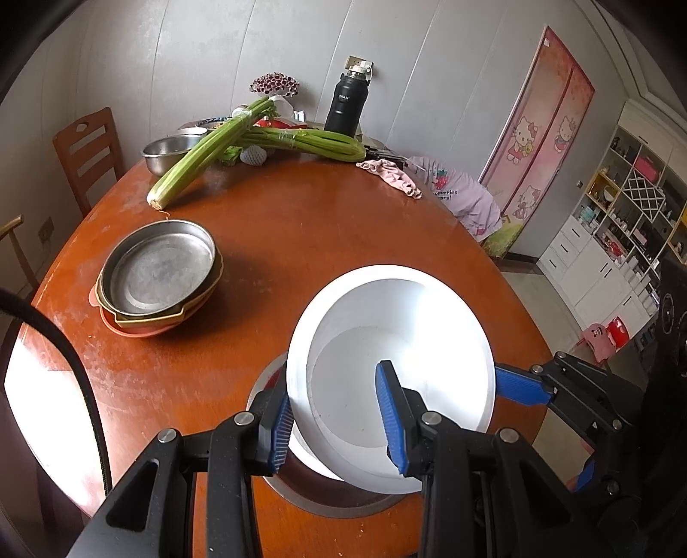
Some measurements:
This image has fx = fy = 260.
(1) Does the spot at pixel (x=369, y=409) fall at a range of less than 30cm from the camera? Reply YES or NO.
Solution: YES.
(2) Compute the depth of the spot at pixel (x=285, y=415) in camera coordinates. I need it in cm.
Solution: 8.4cm.
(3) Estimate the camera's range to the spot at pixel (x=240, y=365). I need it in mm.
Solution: 233mm.
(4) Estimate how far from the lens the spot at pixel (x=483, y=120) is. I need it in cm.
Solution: 112.7cm.
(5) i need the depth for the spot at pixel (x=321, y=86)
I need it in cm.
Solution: 88.3cm.
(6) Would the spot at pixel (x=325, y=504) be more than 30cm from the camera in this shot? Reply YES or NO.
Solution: NO.
